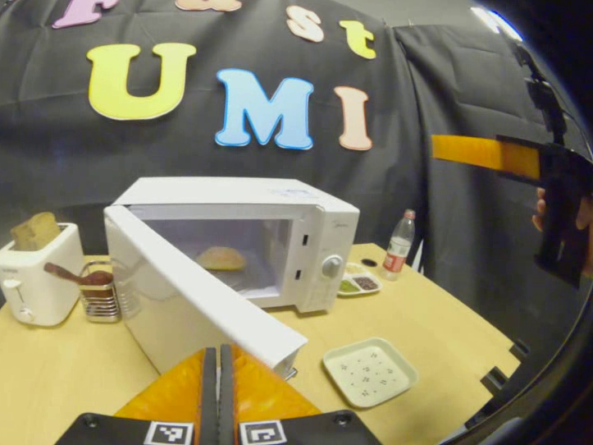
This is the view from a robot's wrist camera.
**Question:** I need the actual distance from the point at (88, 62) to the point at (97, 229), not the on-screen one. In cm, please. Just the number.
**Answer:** 63.7

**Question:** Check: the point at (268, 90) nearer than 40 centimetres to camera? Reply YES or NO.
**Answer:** NO

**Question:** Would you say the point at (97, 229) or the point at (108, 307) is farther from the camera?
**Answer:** point at (97, 229)

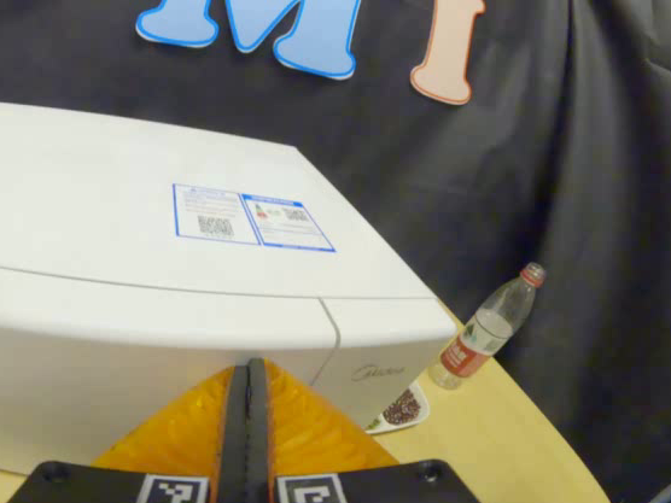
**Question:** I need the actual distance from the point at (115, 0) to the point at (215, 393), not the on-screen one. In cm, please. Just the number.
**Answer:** 55.3

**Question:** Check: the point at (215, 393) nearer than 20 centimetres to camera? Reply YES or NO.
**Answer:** YES

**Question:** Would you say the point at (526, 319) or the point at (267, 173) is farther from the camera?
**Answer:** point at (526, 319)

